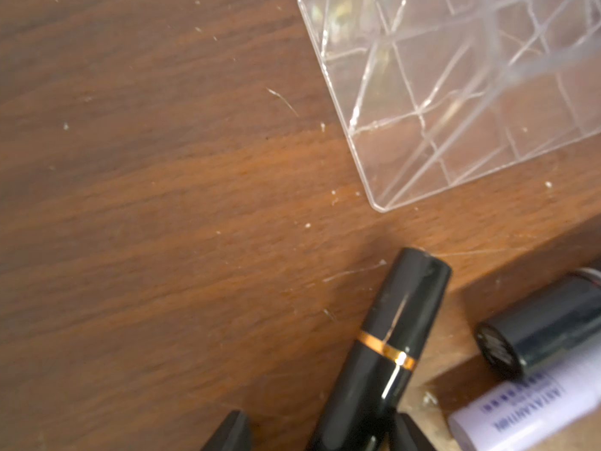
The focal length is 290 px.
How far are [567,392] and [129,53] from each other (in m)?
0.19

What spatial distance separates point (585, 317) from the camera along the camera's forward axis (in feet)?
0.27

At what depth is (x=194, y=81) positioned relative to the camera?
0.395 feet

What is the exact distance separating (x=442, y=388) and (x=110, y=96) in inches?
6.30

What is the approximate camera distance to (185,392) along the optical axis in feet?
0.32

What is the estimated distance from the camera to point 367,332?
0.09m

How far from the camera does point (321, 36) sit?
0.407 feet

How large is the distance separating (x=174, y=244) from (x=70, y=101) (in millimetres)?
65

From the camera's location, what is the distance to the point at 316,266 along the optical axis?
10.5 centimetres

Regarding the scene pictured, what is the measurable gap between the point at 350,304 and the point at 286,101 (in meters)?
0.08

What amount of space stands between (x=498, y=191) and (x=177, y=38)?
138 mm

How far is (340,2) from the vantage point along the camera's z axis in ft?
0.42

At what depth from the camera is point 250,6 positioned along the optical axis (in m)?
0.13

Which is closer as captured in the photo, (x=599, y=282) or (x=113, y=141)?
(x=599, y=282)

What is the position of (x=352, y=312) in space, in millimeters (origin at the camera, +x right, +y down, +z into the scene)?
(19, 30, 101)

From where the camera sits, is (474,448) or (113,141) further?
(113,141)

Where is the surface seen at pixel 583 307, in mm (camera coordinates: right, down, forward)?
(90, 24, 84)

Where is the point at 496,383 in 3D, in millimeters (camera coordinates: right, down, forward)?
(72, 54, 97)

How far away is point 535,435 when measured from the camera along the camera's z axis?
0.08 m

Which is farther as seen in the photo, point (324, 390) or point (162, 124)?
point (162, 124)

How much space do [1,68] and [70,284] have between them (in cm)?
8.2
